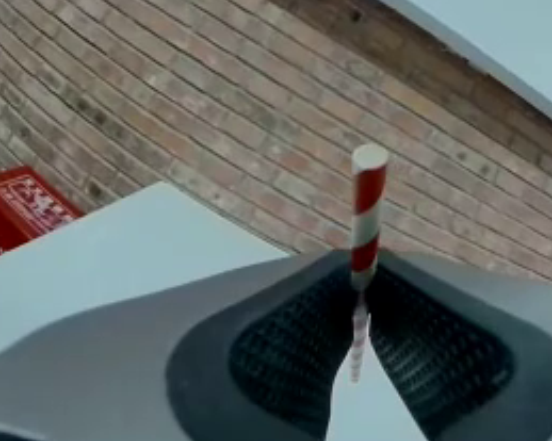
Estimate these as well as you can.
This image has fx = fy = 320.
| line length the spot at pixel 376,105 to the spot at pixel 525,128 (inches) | 19.2 |
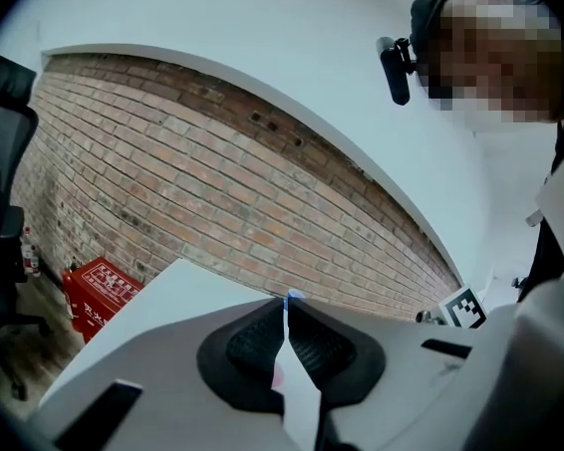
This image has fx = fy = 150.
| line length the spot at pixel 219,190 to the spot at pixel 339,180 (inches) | 20.2 |
